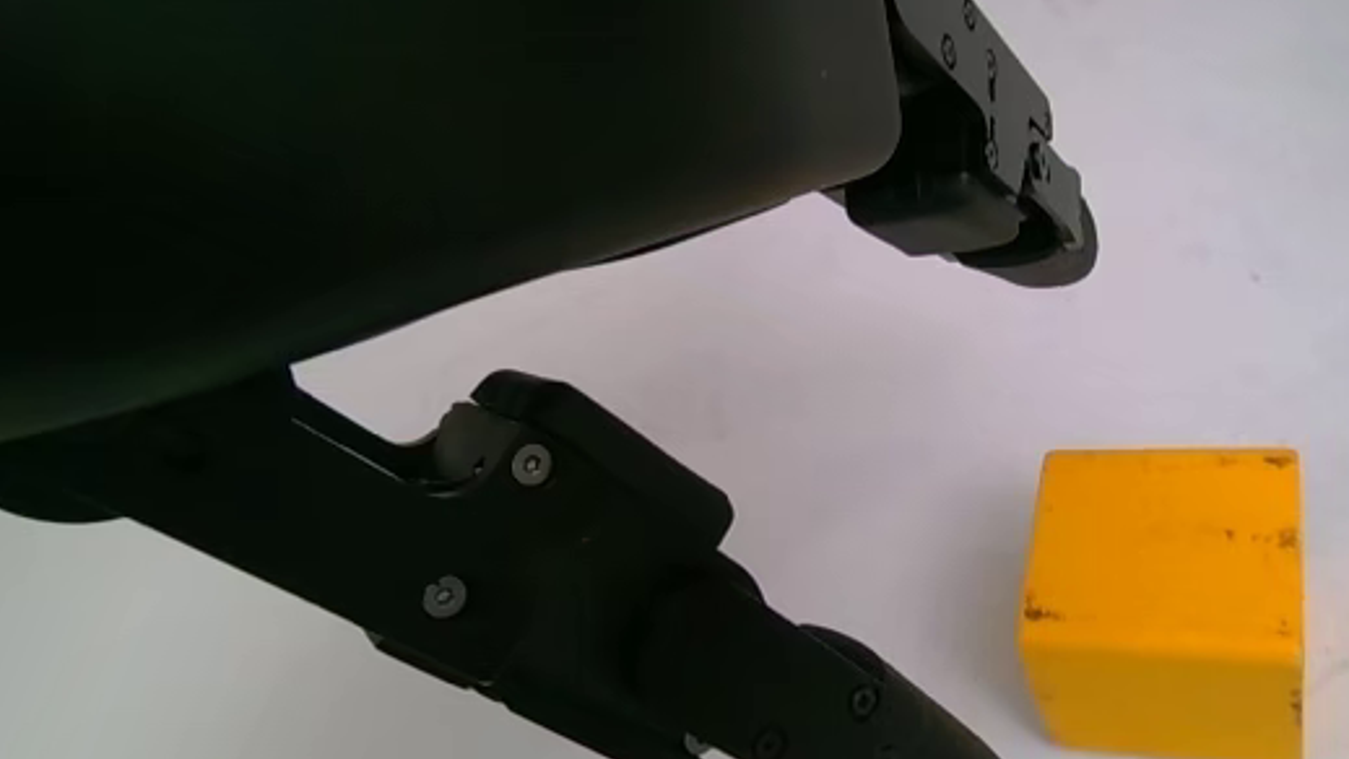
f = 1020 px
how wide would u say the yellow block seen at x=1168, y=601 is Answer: It's about 5.0cm across.
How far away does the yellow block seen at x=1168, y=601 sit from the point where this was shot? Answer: Roughly 18.9cm from the viewpoint.
